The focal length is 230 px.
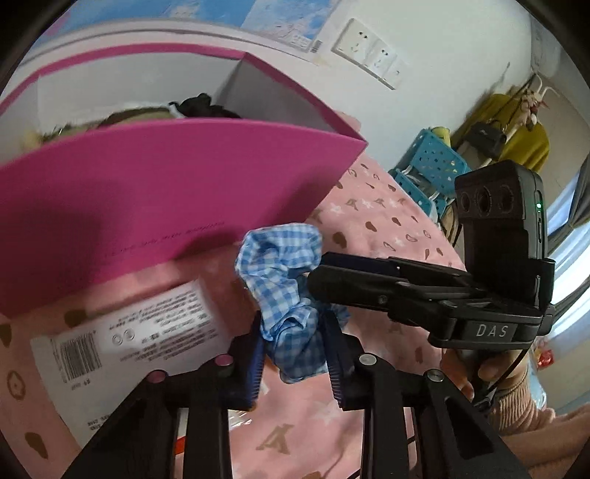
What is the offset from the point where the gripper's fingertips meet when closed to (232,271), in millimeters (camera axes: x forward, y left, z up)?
(33, 47, 25)

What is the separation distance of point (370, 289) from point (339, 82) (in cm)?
45.4

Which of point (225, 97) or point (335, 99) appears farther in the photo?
point (335, 99)

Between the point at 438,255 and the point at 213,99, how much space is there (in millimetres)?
438

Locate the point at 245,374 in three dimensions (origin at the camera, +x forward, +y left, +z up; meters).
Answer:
(0.072, 0.018, -0.041)

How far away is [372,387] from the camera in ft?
0.204

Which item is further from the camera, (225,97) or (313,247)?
(225,97)

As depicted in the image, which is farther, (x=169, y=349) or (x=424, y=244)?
(x=424, y=244)

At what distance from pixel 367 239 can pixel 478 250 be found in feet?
0.470

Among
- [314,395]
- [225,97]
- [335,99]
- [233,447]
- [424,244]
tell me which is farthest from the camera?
[335,99]

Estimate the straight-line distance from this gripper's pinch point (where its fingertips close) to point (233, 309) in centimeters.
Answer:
4.5

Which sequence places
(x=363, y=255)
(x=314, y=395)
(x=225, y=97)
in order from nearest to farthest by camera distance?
1. (x=314, y=395)
2. (x=363, y=255)
3. (x=225, y=97)

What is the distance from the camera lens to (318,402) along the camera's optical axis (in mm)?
131

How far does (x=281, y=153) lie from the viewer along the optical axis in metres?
0.115

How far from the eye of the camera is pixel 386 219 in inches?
12.57

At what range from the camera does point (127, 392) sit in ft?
0.237

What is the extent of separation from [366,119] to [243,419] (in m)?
0.638

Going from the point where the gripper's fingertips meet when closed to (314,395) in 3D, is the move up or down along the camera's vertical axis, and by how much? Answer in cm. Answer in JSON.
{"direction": "down", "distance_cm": 5.8}

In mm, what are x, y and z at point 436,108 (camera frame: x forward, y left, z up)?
(570, -508, 542)

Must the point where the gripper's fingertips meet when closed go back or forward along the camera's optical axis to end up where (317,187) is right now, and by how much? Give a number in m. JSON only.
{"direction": "forward", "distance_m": 0.042}

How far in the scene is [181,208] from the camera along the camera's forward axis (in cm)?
10.7

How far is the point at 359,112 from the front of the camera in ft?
1.510

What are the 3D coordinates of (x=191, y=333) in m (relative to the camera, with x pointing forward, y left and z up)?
(0.106, 0.055, -0.039)

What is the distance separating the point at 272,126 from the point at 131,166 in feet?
0.215

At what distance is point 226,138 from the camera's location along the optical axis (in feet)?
0.281

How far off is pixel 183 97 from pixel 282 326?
31.5 cm

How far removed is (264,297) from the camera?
105 mm
